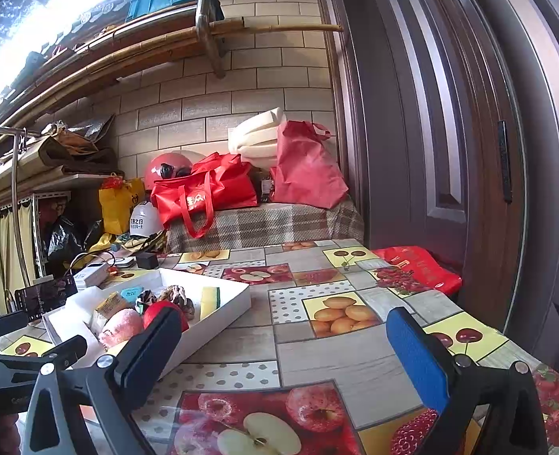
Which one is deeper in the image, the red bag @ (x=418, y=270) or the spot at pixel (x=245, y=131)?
spot at pixel (x=245, y=131)

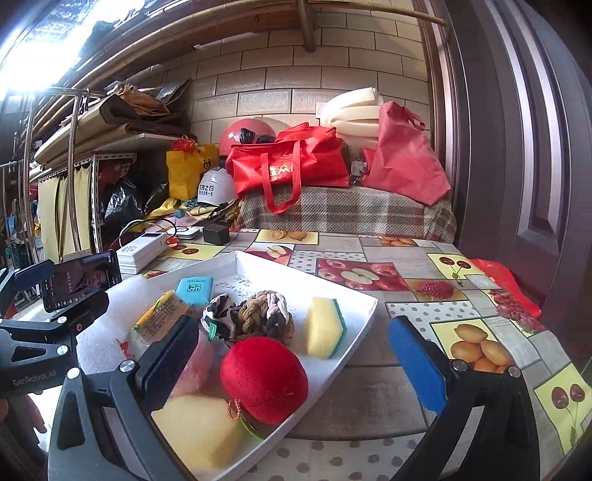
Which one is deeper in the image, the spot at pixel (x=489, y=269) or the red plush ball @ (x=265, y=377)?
spot at pixel (x=489, y=269)

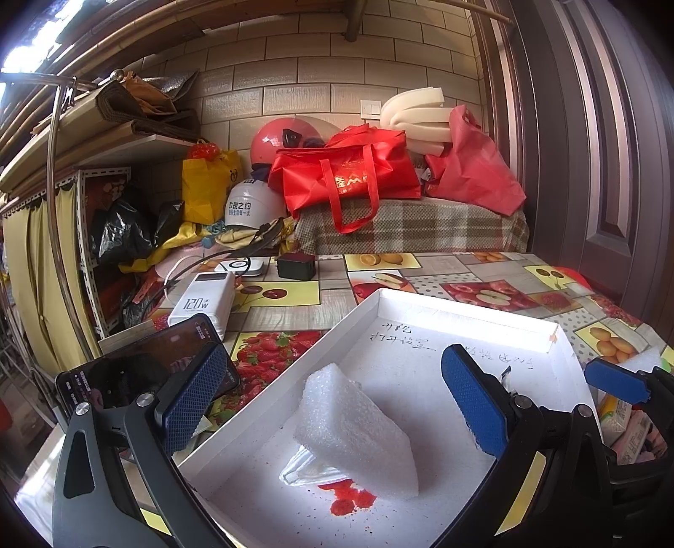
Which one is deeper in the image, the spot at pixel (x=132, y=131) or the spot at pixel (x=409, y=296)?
spot at pixel (x=132, y=131)

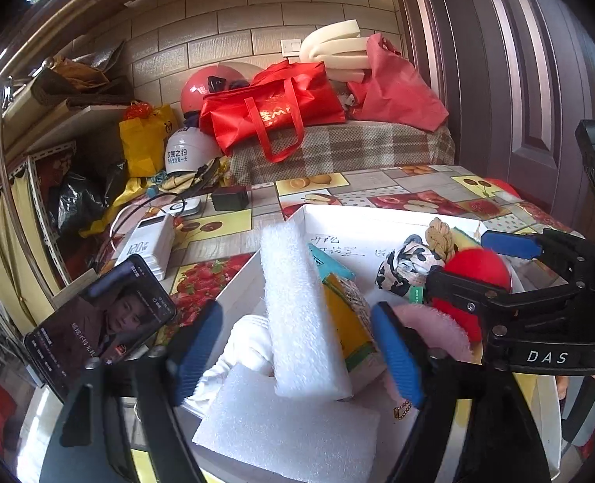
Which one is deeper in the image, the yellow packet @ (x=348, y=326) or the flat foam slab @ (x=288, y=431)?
yellow packet

